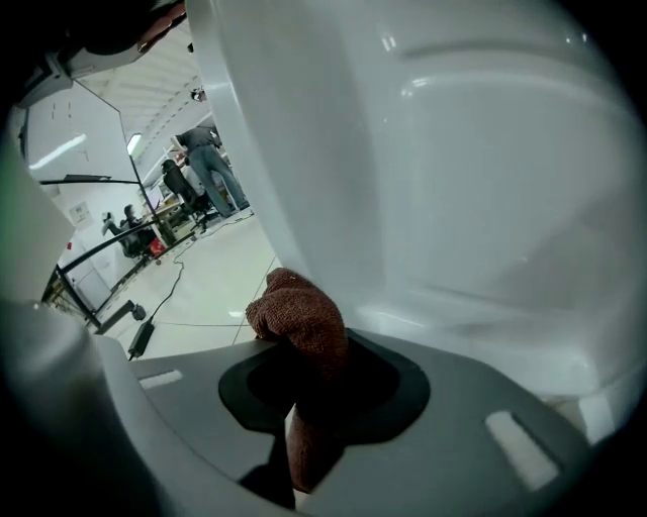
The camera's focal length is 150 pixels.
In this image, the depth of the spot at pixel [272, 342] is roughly 6.2 cm.
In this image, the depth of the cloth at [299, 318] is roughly 6.4 cm.
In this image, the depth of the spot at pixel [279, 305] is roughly 6.9 cm.
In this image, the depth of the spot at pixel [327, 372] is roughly 6.0 cm.
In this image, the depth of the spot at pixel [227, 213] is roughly 195.5 cm.
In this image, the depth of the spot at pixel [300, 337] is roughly 6.3 cm.
